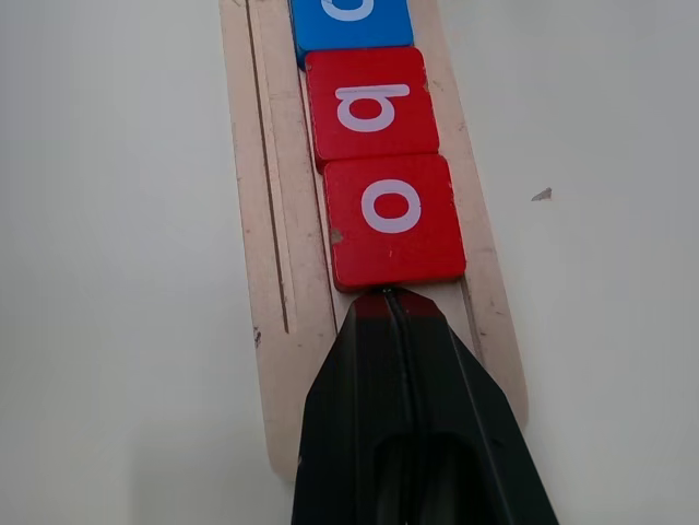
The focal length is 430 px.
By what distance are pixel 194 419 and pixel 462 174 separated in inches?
3.35

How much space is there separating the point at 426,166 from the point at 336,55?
0.116ft

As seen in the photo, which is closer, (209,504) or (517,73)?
(209,504)

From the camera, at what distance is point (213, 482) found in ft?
0.303

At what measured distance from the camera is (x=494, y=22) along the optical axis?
0.402 ft

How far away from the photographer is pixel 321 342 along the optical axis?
9.5 centimetres

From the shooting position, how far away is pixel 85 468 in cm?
9.1

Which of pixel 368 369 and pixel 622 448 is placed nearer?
pixel 368 369

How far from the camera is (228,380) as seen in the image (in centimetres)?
9.7

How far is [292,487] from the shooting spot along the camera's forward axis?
93 mm

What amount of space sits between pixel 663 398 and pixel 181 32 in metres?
0.154

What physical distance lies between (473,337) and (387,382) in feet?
0.137

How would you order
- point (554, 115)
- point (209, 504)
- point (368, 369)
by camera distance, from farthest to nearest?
point (554, 115)
point (209, 504)
point (368, 369)

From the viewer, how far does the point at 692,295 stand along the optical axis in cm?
11.0

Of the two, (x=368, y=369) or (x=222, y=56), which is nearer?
(x=368, y=369)

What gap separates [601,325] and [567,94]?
0.064 m

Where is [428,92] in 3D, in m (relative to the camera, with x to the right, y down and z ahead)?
(0.021, -0.041, 0.104)

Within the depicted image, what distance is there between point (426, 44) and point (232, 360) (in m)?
0.094

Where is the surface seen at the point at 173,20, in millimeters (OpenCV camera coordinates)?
(-46, -65, 114)

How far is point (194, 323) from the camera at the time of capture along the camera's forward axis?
99 millimetres

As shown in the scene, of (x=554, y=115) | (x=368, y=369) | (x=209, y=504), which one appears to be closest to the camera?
(x=368, y=369)

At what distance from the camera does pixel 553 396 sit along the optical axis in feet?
0.333

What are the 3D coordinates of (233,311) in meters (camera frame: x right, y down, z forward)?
(-0.026, 0.011, 0.100)
